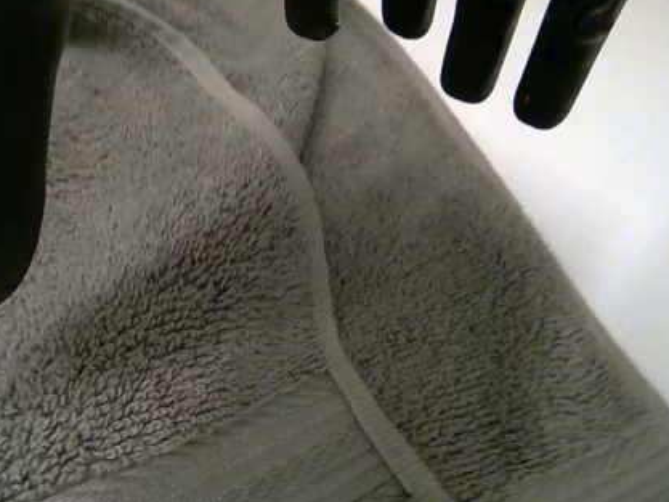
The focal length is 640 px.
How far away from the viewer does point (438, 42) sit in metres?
0.397

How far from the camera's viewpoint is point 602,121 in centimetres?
37.2

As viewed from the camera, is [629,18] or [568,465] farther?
[629,18]

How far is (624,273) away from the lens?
0.307m

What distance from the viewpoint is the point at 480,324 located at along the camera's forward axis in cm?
26.9

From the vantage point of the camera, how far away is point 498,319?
27.0 centimetres

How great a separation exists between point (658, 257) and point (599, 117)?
98mm

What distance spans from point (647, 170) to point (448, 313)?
0.162 m

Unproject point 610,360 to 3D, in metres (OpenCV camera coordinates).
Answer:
(0.114, 0.045, 0.269)

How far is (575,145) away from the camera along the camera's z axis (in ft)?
1.163

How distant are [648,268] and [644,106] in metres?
0.128

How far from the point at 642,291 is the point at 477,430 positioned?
0.118 metres

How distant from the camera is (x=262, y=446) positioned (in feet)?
0.728

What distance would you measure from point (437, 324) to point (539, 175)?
0.116 metres

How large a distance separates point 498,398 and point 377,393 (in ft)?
0.155

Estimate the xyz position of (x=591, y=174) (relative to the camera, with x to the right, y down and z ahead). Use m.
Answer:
(0.136, -0.041, 0.342)

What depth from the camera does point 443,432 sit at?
9.47 inches

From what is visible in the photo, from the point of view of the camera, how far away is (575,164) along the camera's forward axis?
0.345 meters

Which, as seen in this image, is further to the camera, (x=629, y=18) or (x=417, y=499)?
(x=629, y=18)

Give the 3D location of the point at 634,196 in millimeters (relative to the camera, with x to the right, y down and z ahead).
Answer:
(156, -29, 338)
